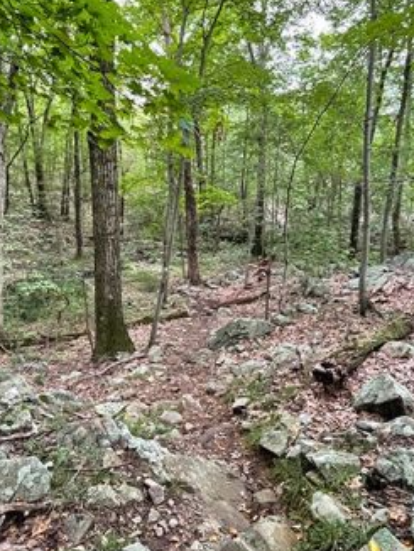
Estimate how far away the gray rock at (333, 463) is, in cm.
259.8
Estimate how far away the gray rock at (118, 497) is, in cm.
220.0
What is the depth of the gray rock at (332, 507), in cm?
225.4
